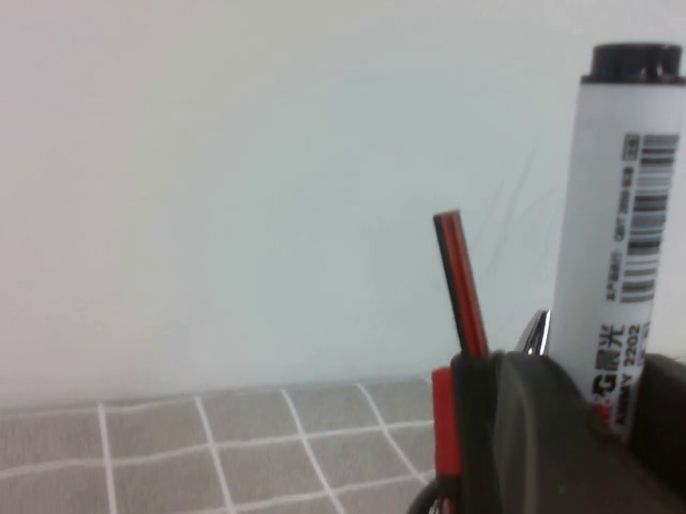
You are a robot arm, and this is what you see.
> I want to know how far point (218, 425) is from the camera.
0.366 m
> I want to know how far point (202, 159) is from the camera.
0.317 m
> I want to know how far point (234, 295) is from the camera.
0.357 m
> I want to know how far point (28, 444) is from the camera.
0.328 m
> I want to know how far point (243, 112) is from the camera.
0.314 m
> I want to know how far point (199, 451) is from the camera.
0.345 m
